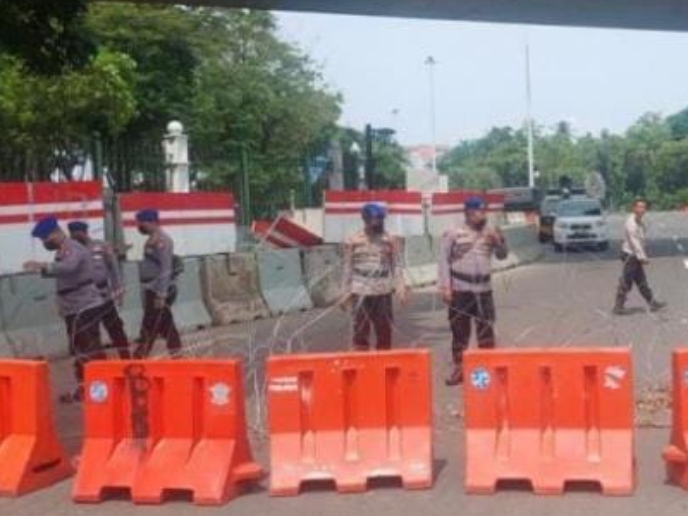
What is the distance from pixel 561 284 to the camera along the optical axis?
832 inches

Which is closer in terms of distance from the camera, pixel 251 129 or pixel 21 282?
pixel 21 282

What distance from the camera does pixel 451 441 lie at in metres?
7.79

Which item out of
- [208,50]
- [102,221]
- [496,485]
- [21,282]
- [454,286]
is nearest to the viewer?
[496,485]

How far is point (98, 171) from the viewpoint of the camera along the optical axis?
1613 cm

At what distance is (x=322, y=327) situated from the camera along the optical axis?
14820 millimetres

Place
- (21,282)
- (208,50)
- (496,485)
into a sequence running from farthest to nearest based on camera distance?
(208,50) > (21,282) > (496,485)

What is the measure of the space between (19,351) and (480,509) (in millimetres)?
7607

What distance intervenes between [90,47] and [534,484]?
6.50 metres

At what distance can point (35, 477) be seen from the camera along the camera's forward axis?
693 centimetres

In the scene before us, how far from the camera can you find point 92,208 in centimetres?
1474

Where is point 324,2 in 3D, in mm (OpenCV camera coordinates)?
(-334, -4326, 18454)

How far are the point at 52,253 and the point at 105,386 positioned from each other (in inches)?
291

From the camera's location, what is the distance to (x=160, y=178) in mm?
17774

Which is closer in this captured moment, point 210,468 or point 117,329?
point 210,468

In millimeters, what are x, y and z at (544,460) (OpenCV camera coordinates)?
(1180, 1190, 6416)

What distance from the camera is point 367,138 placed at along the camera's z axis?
86.6 ft

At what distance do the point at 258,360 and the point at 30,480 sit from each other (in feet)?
15.2

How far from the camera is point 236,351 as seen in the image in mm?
13008

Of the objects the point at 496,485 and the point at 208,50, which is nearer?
the point at 496,485

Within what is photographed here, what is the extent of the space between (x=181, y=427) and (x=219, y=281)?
9.51 m

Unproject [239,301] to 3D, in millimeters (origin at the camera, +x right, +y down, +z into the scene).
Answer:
(-1551, 654, 16495)

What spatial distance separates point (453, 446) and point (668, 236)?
3297cm
